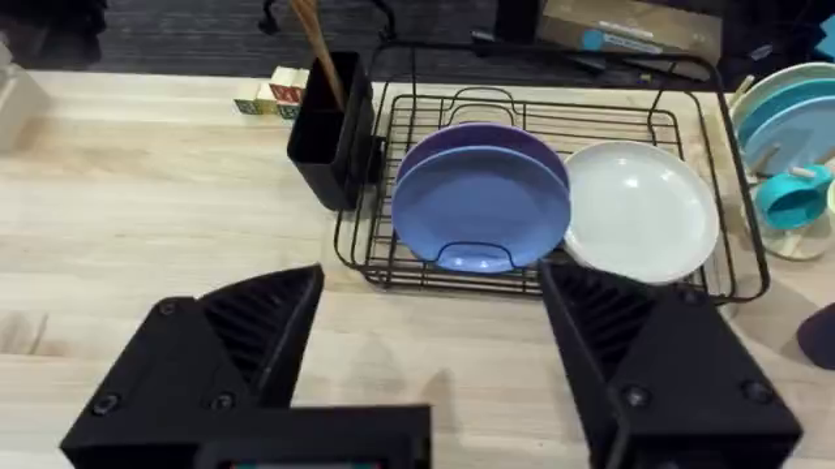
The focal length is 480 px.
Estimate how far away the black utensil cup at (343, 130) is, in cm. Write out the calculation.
True size ≈ 8.6 cm
Edges: (295, 125), (369, 134)
Size in pixels = sqrt((369 - 295)^2 + (134 - 125)^2) = 75 px
Depth = focal length * true size / size in pixels = 480 * 8.6 / 75 = 55.0 cm
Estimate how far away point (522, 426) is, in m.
0.46
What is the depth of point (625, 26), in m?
1.78
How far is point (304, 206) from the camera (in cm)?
58.7
